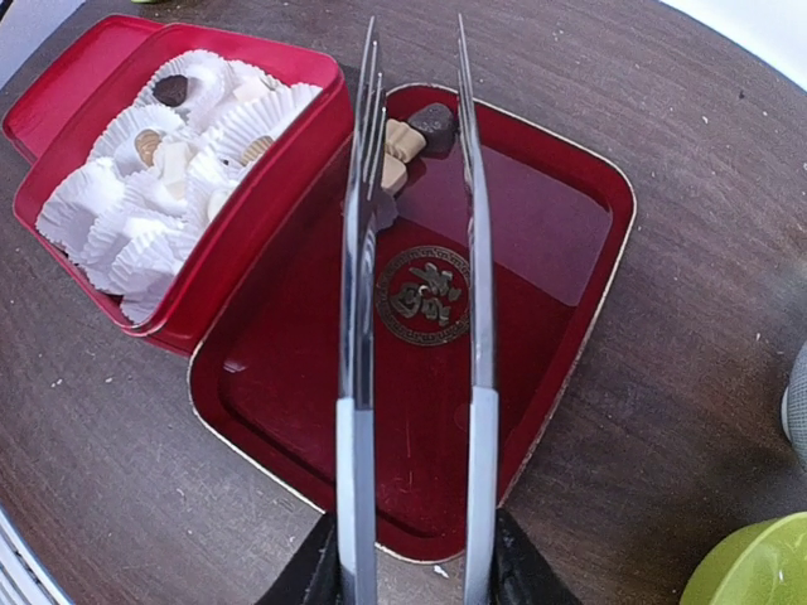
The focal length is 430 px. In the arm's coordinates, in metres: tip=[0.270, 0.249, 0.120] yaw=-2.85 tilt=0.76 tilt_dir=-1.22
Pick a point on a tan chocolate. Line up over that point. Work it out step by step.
Tan chocolate: at (405, 144)
Going straight down, the gripper lands at: (428, 488)
Offset right in the image ≈ -0.007 m
Offset up in the image ≈ 0.181 m
Image right, in the arm's axes = (cos(yaw), sin(yaw)) = (cos(-2.85), sin(-2.85)) = (-0.958, -0.287)
Image up, in the arm's axes = (-sin(yaw), cos(yaw)) = (0.287, -0.958)
Move = offset right × image right + offset up × image up = -0.007 × (-0.958, -0.287) + 0.181 × (0.287, -0.958) = (0.059, -0.171) m
Target = tip + move = (0.270, 0.249) + (0.059, -0.171) = (0.329, 0.078) m
Length of the move = √(0.059² + (-0.171)²) = 0.181 m
Lined up to begin with (within 0.02 m)? 0.181 ≥ 0.02, so no
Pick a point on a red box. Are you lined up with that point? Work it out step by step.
Red box: at (265, 362)
Going straight down, the gripper lands at: (428, 488)
Offset right in the image ≈ -0.085 m
Offset up in the image ≈ 0.063 m
Image right, in the arm's axes = (cos(yaw), sin(yaw)) = (cos(-2.85), sin(-2.85)) = (-0.958, -0.287)
Image up, in the arm's axes = (-sin(yaw), cos(yaw)) = (0.287, -0.958)
Move = offset right × image right + offset up × image up = -0.085 × (-0.958, -0.287) + 0.063 × (0.287, -0.958) = (0.100, -0.036) m
Target = tip + move = (0.270, 0.249) + (0.100, -0.036) = (0.370, 0.213) m
Length of the move = √(0.100² + (-0.036)²) = 0.106 m
Lined up (within 0.02 m)? 0.106 ≥ 0.02, so no
